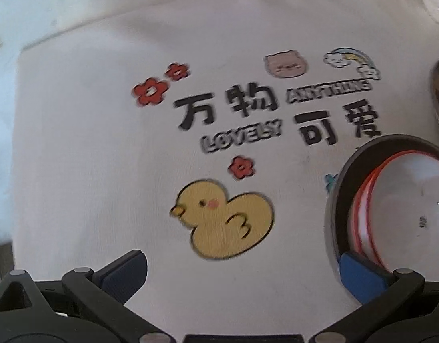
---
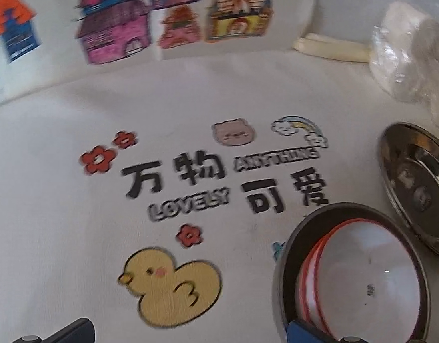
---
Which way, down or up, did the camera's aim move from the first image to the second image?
up
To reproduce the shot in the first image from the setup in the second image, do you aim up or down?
down
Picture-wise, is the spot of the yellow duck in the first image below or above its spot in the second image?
above
